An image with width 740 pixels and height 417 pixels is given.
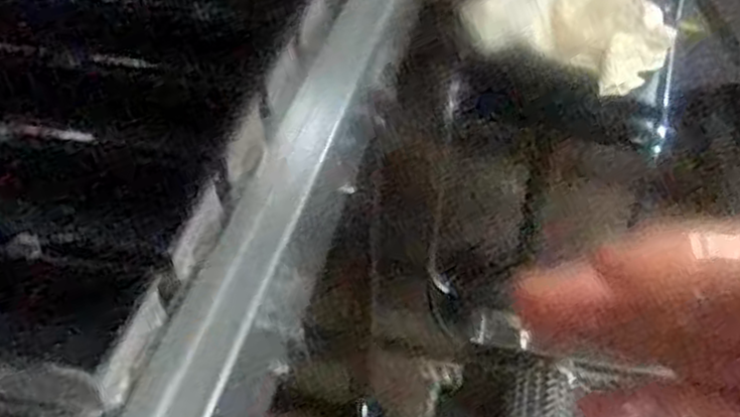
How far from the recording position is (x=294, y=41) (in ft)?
2.69

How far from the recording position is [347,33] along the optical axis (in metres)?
0.91

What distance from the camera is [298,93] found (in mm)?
799

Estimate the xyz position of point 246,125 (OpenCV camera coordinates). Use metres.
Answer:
(-0.106, -0.074, 0.709)

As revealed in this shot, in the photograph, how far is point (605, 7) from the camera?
122.8 cm

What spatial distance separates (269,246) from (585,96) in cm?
71.5

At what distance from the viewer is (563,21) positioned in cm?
125.2

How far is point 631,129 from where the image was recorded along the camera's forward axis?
1.19 meters

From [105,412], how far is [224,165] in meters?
0.24

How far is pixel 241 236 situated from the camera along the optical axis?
653 mm

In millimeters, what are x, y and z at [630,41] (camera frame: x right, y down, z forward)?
(404, -256, 1168)

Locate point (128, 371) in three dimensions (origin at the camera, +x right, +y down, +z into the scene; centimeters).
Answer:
(-15.2, 10.4, 53.3)

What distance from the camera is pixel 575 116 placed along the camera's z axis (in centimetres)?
125.8

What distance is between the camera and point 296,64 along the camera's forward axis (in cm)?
81.3
